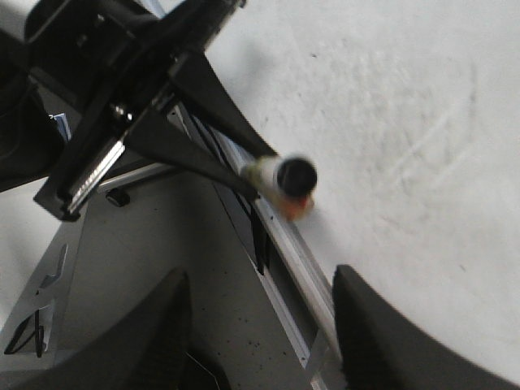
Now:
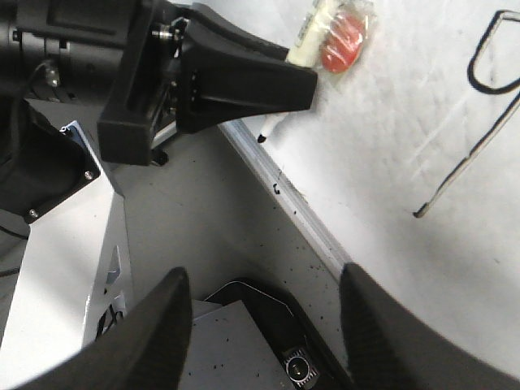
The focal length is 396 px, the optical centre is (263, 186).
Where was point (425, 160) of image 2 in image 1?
[406, 169]
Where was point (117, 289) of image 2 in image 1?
[49, 296]
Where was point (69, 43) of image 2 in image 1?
moved
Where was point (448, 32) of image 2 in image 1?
[443, 60]
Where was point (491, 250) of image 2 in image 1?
[456, 255]
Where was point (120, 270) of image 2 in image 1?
[61, 273]
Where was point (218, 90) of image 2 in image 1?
moved
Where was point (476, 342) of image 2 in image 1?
hidden
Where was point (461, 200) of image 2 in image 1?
[435, 206]
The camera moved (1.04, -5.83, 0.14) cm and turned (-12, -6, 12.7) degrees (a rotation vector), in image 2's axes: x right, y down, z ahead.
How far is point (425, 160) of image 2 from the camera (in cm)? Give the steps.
Match in image 1: (406, 169)
Lens distortion: small
Corrected for the turn = (406, 169) rotated by (12, 6, -12.7) degrees = (444, 43)
Disparity in y = 43 − 160 = -117 px
Pixels from centre = 43 − 186 = -143 px
Depth = (focal length × move down − pixels from centre × move ahead) ÷ disparity = (396 × (-5.83) − (-143) × 0.14) ÷ (-117) = (-2308.68 − (-20.02)) ÷ (-117) = -2288.66 ÷ (-117) = 19.6 cm
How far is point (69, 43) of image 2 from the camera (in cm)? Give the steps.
Match in image 1: it moved, so can't triangulate
Estimated depth ≈ 18.6 cm
